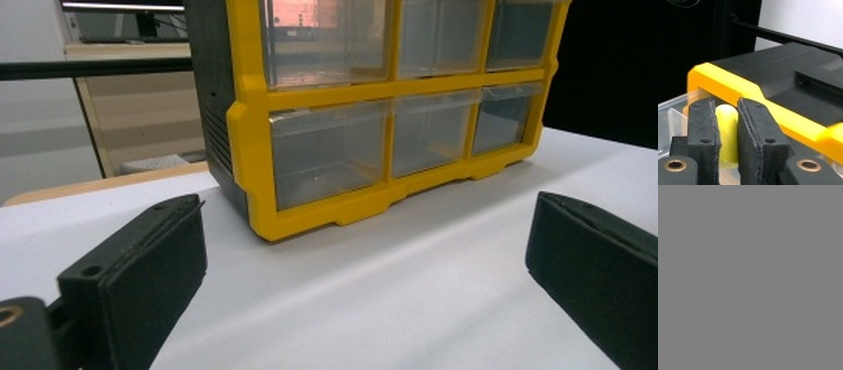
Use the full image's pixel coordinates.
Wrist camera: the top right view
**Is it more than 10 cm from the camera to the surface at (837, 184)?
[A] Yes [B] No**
[B]

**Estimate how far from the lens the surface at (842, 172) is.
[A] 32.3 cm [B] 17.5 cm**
[B]

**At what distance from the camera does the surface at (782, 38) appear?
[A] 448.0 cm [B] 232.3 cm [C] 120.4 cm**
[C]

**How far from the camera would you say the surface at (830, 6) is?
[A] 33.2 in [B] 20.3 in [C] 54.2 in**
[C]

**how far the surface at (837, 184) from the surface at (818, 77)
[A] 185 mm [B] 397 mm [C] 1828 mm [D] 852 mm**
[A]

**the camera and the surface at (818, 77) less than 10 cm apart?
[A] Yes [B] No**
[B]

